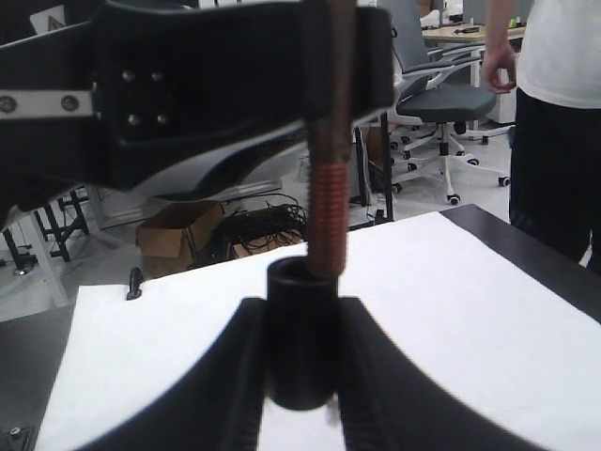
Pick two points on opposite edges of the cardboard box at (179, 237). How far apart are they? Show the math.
True size ≈ 34.2 cm
Opposite edges: (140, 247), (214, 229)
Size in the image = √((214 - 140)² + (247 - 229)²) = 76 px
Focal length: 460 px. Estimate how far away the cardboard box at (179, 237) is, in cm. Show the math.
Depth = focal length × true size / size in the image = 460 × 34.2 / 76 = 207.0 cm
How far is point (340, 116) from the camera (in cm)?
9.1
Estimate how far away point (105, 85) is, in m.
0.12
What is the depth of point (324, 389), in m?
0.11
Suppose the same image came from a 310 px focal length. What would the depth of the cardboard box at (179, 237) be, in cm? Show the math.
Depth = focal length × true size / size in the image = 310 × 34.2 / 76 = 139.5 cm
